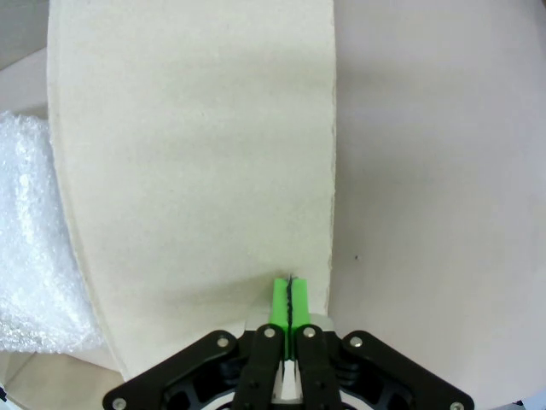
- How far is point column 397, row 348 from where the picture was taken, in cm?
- Approx. 23.6 centimeters
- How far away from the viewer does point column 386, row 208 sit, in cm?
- Approx. 19.6 centimeters
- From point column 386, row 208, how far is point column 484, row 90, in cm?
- Approx. 11.0 centimeters
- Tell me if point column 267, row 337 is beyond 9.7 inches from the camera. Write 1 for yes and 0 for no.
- 0
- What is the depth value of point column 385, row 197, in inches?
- Approx. 7.6 inches
